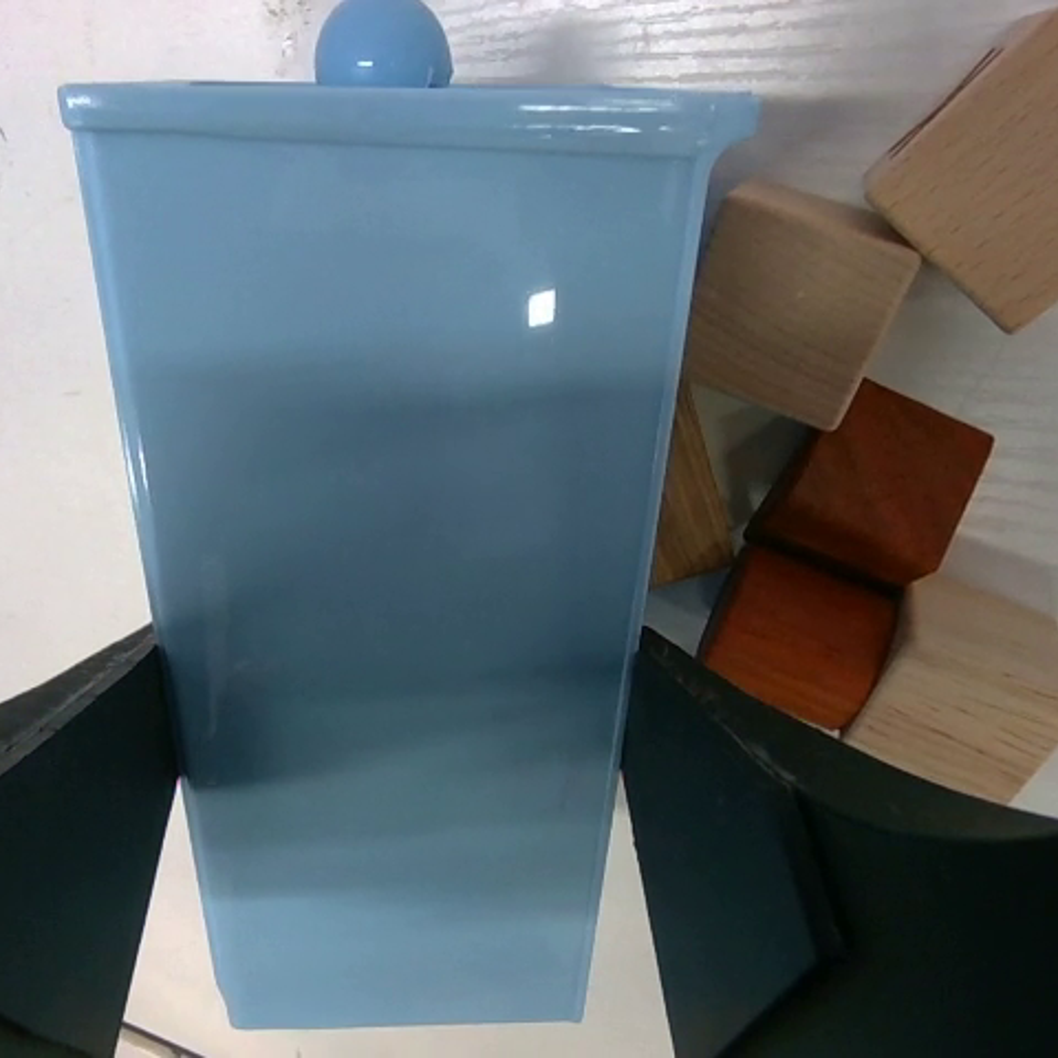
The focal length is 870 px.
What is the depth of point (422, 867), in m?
0.141
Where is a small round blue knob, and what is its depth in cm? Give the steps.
Location: (373, 42)
Edges: (318, 44), (448, 44)
Span in the image = 448 - 318 = 130 px
Physical span ≈ 1.6 cm
Depth = focal length × physical span / span in the image = 870 × 1.6 / 130 = 10.7 cm
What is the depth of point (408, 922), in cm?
14.7
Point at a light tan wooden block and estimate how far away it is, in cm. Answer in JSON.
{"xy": [977, 699], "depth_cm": 14.9}
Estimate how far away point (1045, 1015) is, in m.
0.049
